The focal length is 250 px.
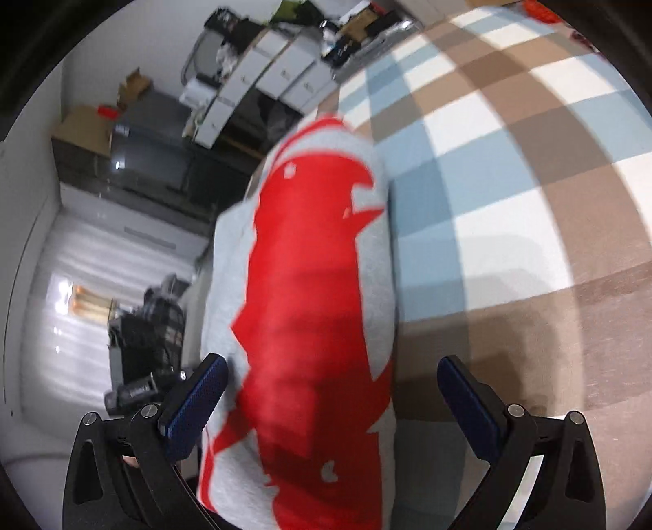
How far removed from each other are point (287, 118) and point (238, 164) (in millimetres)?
475

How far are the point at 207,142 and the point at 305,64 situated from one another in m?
0.759

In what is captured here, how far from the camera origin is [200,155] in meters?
1.339

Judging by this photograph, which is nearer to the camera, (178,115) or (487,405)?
(487,405)

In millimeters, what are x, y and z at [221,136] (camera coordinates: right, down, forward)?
(-708, -918, 1312)

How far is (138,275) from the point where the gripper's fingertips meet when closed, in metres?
3.032

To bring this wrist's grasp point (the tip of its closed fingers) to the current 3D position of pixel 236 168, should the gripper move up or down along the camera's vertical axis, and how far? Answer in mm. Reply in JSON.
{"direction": "up", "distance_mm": 787}

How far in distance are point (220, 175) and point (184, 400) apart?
179.7 centimetres

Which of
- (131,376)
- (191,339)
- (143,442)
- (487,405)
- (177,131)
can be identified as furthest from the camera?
(177,131)

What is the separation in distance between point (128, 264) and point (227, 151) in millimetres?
1885

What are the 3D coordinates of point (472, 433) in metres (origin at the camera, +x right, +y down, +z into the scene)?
(0.052, 0.056, 0.069)

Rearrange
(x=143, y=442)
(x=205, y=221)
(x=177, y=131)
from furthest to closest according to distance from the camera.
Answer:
(x=205, y=221), (x=177, y=131), (x=143, y=442)

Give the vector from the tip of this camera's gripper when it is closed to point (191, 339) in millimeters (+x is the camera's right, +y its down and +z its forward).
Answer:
(-276, 79, 302)

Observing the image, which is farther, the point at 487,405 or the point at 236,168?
the point at 236,168

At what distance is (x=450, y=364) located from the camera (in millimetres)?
97

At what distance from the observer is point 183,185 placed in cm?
157.4

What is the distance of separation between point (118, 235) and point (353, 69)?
9.650ft

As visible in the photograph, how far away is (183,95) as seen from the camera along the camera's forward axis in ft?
3.040

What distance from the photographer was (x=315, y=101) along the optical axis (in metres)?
1.082

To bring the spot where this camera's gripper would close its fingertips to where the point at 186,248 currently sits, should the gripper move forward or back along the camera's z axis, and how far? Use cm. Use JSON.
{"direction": "forward", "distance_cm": 238.6}

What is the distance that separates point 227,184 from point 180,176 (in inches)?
14.73

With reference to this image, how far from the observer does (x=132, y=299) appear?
7.048 ft

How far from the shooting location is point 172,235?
2258 millimetres

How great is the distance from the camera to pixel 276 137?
4.448 ft

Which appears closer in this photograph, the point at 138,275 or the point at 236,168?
the point at 236,168

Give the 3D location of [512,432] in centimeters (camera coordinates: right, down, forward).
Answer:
(5.5, 4.7, 5.2)

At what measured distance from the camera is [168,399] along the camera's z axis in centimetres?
7.2
